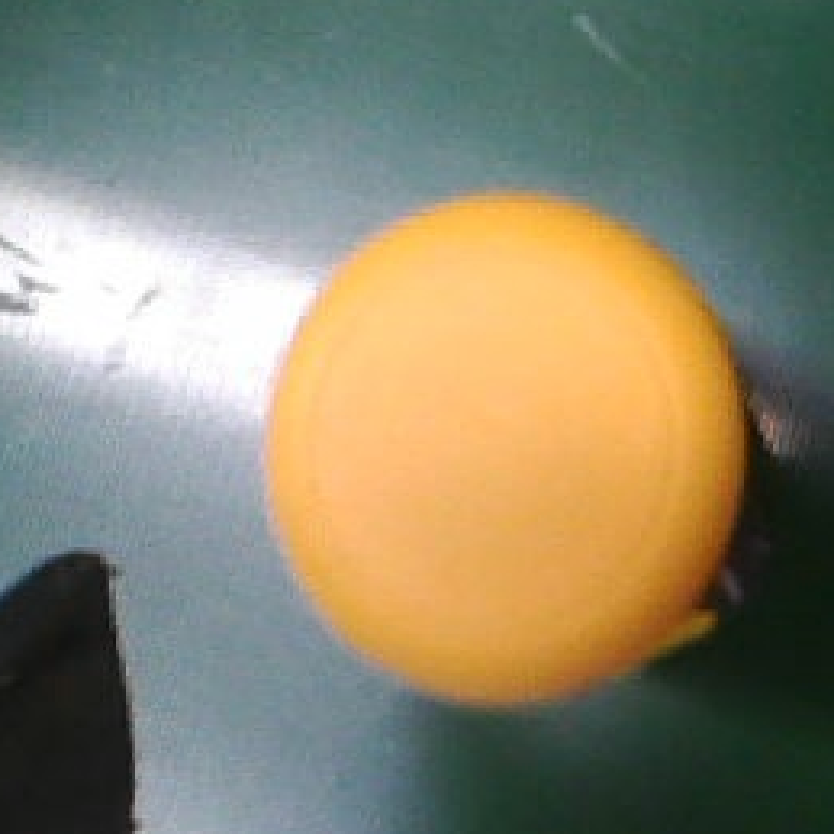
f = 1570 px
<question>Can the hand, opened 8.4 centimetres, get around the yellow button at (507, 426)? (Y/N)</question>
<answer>Y.</answer>
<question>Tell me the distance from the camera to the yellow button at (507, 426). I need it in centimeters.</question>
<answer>I'd say 12.0 centimetres.</answer>
